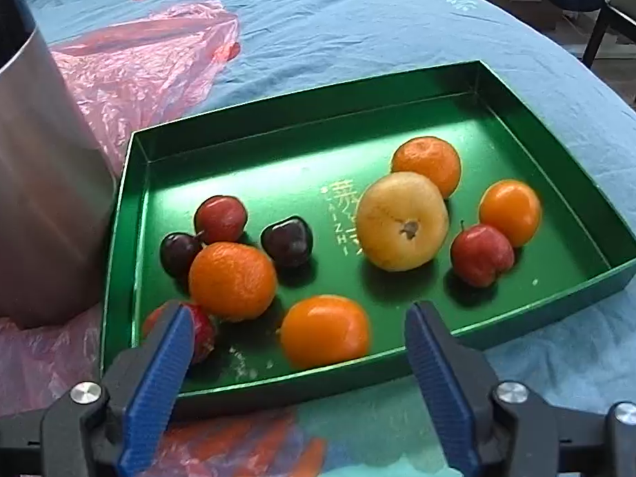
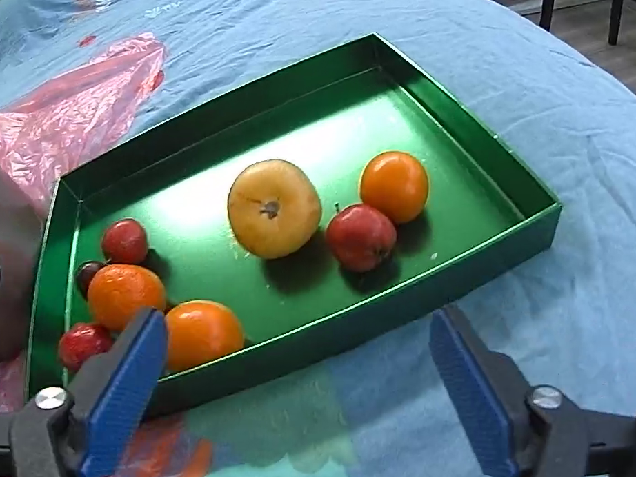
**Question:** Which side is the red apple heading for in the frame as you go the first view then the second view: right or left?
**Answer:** left

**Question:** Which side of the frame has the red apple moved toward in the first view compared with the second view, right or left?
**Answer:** right

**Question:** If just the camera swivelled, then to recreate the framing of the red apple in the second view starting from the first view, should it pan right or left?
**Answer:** right

